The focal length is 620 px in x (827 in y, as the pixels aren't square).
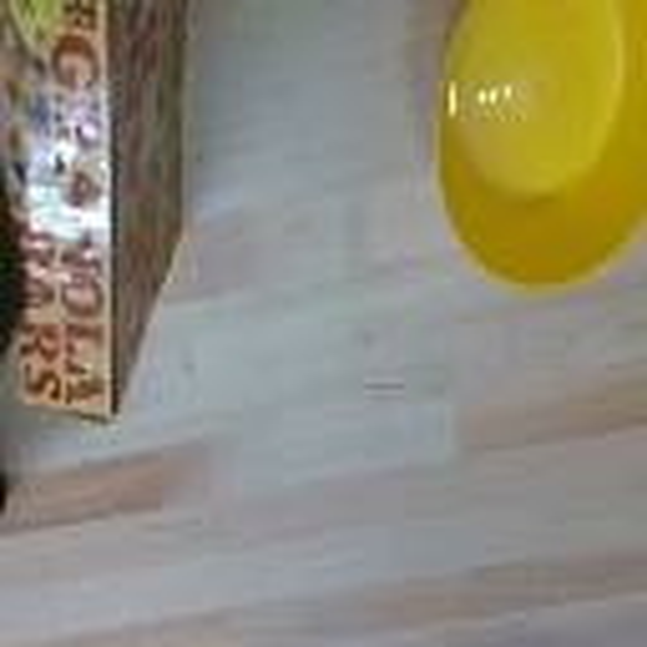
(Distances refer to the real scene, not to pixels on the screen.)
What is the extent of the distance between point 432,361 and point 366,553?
0.122m

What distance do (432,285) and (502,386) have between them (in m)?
0.070

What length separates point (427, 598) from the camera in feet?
1.476

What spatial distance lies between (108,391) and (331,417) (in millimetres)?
171

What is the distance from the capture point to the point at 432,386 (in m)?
0.388

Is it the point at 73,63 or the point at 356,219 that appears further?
the point at 356,219

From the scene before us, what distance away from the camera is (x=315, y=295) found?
1.202ft

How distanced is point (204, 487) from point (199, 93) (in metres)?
0.195

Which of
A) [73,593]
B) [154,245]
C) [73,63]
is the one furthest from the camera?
[73,593]

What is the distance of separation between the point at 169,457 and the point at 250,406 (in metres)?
0.062

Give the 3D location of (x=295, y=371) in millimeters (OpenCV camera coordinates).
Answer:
(-18, 23, 385)

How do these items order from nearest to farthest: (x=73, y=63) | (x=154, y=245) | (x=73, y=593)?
(x=73, y=63), (x=154, y=245), (x=73, y=593)

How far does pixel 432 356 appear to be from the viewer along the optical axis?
0.380m

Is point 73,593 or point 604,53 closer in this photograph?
point 604,53

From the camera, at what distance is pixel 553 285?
0.312 m

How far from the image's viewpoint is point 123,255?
0.807 ft

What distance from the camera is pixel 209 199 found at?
34.6 cm

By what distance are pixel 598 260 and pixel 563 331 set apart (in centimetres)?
6.5

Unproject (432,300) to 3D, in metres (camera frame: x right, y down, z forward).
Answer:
(0.064, -0.009, 0.367)

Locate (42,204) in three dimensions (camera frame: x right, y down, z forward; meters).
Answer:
(-0.101, -0.031, 0.226)

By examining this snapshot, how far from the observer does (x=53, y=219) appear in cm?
22.8

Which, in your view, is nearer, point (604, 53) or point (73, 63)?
point (73, 63)

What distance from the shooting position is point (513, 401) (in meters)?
0.391
